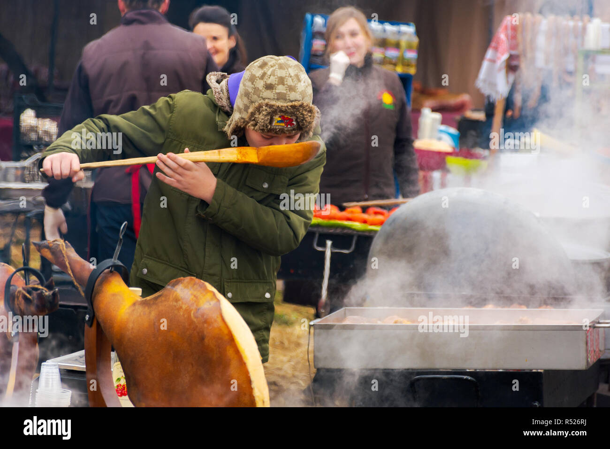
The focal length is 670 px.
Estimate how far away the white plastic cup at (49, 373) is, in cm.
215.8
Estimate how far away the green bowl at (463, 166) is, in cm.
519.9
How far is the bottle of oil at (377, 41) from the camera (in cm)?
612.5
